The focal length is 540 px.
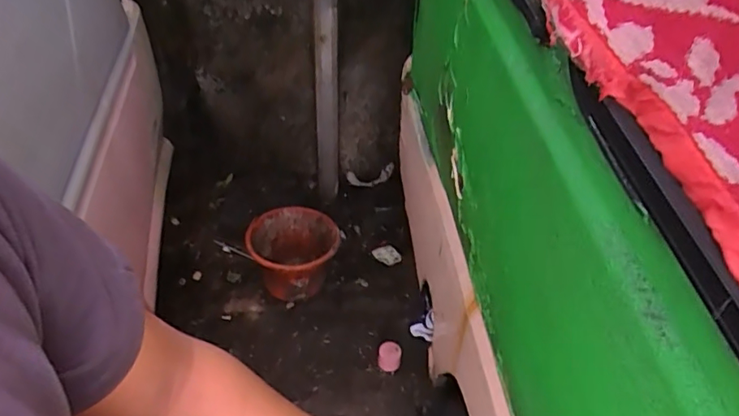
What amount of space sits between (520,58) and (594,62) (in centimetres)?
16.1

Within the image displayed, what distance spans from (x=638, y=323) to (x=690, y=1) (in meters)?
0.213

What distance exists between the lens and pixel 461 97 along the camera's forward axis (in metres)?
0.720

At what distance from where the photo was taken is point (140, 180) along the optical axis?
4.047 ft

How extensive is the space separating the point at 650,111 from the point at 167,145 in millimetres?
1322

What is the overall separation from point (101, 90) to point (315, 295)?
874 mm

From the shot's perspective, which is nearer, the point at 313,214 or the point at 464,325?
the point at 464,325

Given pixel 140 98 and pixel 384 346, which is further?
pixel 384 346

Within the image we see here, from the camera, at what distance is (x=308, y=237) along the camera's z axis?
167.4cm

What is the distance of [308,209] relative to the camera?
1637mm

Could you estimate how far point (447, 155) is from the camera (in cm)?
81.0

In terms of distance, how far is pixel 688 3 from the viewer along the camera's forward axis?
0.341m

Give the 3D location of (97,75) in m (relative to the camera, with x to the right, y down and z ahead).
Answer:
(-0.487, -0.238, 0.972)

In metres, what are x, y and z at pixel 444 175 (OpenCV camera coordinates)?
(0.115, -0.049, 0.831)

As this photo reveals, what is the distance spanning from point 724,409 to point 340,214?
162.0 centimetres

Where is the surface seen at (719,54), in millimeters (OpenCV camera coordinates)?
(208, -91, 321)

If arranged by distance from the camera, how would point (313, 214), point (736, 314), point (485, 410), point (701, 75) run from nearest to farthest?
1. point (736, 314)
2. point (701, 75)
3. point (485, 410)
4. point (313, 214)

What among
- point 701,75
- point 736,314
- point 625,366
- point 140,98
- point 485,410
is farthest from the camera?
point 140,98

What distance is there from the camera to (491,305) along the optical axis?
0.665 meters

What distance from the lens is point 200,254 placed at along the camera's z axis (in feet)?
5.672

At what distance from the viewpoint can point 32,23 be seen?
83.7cm

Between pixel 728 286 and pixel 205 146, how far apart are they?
164.6cm

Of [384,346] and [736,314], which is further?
[384,346]
